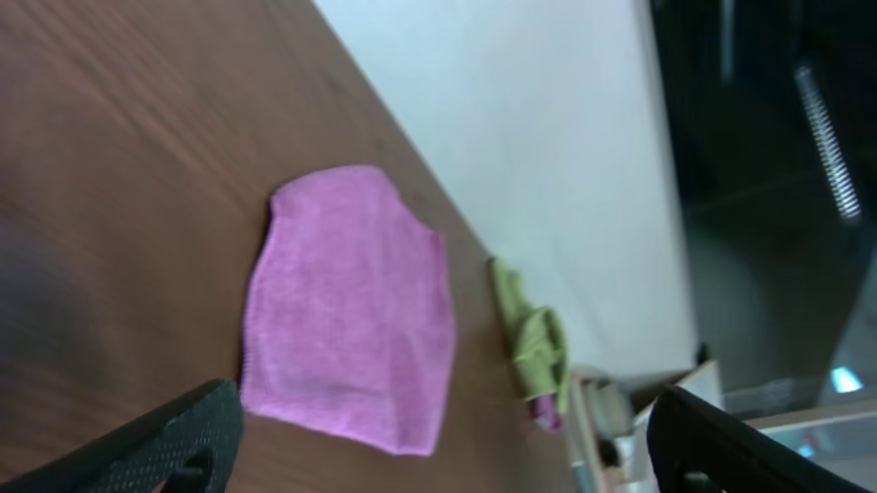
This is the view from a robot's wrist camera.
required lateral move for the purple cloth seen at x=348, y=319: left
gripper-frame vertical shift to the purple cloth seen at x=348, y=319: down: 0.148 meters
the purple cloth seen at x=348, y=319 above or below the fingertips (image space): above
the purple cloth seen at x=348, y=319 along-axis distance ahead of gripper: 0.239 meters
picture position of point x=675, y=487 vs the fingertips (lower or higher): lower
